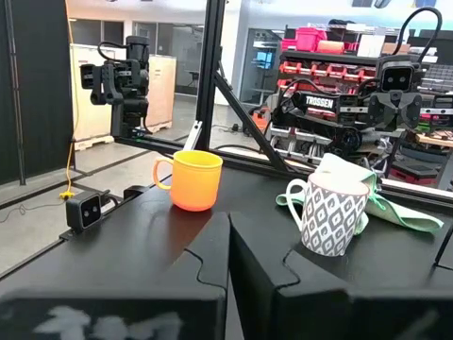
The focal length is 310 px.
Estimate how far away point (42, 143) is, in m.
2.581
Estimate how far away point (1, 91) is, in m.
2.178
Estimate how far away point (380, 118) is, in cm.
52.9
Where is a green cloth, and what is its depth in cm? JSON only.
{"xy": [387, 211], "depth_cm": 56.8}
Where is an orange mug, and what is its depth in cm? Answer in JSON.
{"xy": [196, 178], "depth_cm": 50.8}
